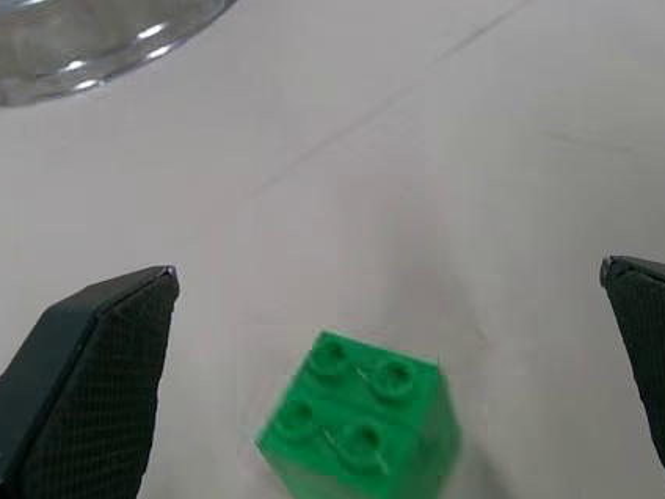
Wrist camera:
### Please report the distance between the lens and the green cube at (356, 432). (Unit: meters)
0.12 m.

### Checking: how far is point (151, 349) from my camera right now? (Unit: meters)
0.09 m.

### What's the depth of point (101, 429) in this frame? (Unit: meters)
0.07 m.

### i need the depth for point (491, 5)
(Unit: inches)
12 in.

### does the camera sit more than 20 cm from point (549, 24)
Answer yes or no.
Yes.

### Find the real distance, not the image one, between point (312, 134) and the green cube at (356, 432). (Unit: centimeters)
17 cm.

